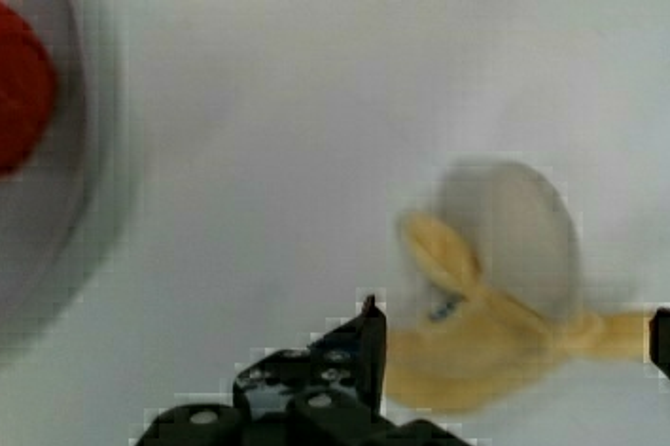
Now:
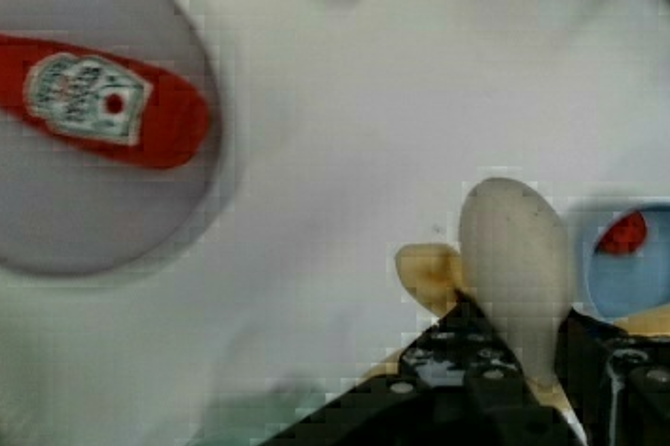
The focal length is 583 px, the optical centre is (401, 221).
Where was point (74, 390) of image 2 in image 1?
out of view
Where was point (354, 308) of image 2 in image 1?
hidden
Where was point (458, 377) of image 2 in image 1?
on the gripper
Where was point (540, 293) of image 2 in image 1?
moved
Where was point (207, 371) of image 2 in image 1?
out of view
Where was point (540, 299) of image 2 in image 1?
moved
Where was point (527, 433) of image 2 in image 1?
on the gripper
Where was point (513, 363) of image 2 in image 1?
on the gripper
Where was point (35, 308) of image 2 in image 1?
out of view
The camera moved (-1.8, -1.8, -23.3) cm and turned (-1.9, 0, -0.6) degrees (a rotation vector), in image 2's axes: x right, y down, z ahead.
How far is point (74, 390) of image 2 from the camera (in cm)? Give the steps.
Same point in image 1: out of view, so can't triangulate
Depth ≈ 45.7 cm
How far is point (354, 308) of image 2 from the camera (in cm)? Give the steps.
Same point in image 1: hidden, so can't triangulate
Depth ≈ 44.9 cm
